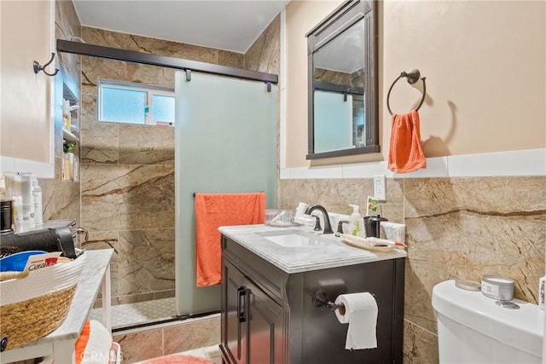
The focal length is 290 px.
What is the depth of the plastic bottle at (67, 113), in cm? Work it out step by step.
Edges: (66, 100), (66, 129)
Actual size ≈ 20.4 cm
Size in pixels = 129 - 100 = 29 px
Distance from the camera = focal length × actual size / size in pixels = 290 × 20.4 / 29 = 204.0 cm
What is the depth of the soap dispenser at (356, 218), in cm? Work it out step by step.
Edges: (356, 204), (356, 236)
Actual size ≈ 15.1 cm
Size in pixels = 236 - 204 = 32 px
Distance from the camera = focal length × actual size / size in pixels = 290 × 15.1 / 32 = 136.8 cm
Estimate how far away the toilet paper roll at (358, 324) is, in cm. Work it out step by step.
Edges: (356, 293), (356, 349)
Actual size ≈ 18.6 cm
Size in pixels = 349 - 293 = 56 px
Distance from the camera = focal length × actual size / size in pixels = 290 × 18.6 / 56 = 96.3 cm
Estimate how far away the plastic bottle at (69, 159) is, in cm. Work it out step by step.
Edges: (69, 143), (69, 180)
Actual size ≈ 27.0 cm
Size in pixels = 180 - 143 = 37 px
Distance from the camera = focal length × actual size / size in pixels = 290 × 27.0 / 37 = 211.6 cm
